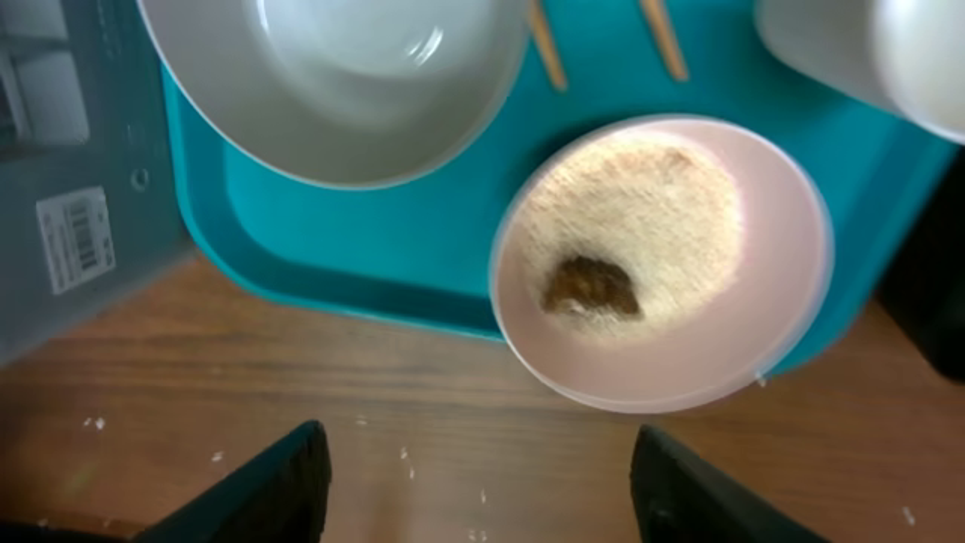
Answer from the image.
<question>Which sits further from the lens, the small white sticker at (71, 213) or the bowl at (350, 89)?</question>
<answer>the bowl</answer>
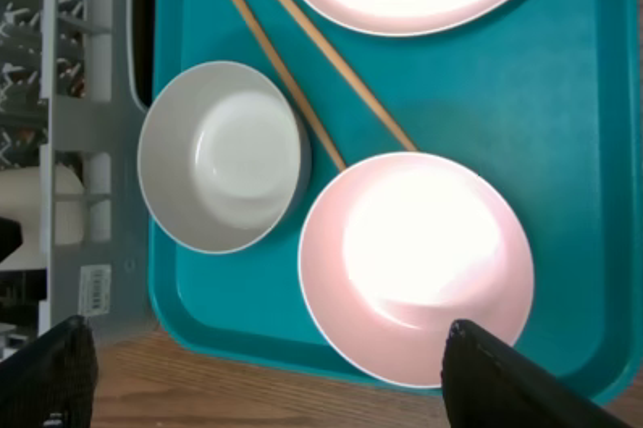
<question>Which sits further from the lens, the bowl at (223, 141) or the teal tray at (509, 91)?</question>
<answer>the bowl</answer>
